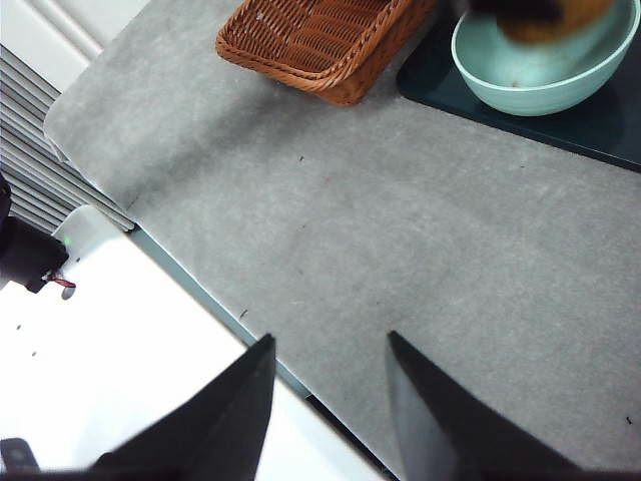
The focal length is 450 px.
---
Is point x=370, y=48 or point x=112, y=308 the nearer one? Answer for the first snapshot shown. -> That's point x=370, y=48.
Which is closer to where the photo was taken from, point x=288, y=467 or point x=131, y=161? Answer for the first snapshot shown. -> It looks like point x=288, y=467 is nearer.
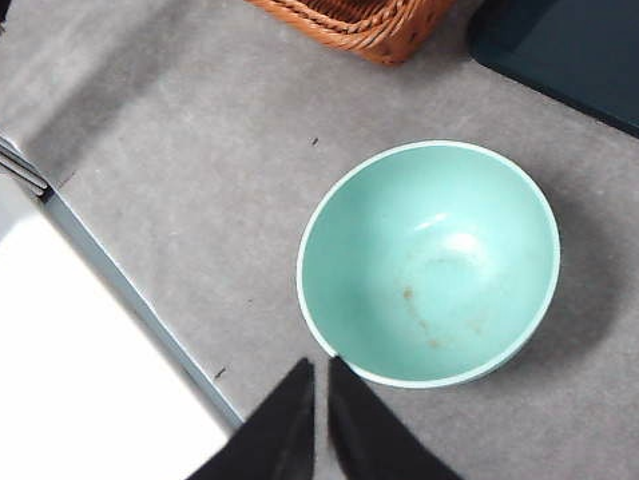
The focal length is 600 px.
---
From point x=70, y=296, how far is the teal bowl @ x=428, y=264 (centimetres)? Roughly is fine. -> Best guess: 25 centimeters.
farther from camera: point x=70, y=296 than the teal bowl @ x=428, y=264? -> yes
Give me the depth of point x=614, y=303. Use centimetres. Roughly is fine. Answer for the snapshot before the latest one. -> It's 27 centimeters away.
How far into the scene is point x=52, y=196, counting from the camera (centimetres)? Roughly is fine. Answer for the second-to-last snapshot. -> Around 149 centimeters.
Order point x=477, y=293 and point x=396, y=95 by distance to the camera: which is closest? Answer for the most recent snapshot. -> I'd say point x=477, y=293.
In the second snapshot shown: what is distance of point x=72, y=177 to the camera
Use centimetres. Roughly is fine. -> That's 47 centimeters.
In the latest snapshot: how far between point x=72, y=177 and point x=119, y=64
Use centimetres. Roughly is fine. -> roughly 11 centimeters
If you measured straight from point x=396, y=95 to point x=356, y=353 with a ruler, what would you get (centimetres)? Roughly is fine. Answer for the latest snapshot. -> Straight line: 18 centimeters.
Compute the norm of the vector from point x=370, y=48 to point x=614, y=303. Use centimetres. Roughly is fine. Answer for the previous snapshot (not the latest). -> The distance is about 26 centimeters.
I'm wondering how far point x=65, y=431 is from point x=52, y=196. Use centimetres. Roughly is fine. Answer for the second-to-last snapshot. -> It comes to 132 centimeters.
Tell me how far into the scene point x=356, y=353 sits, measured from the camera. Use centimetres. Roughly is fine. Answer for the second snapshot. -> Depth: 29 centimeters.
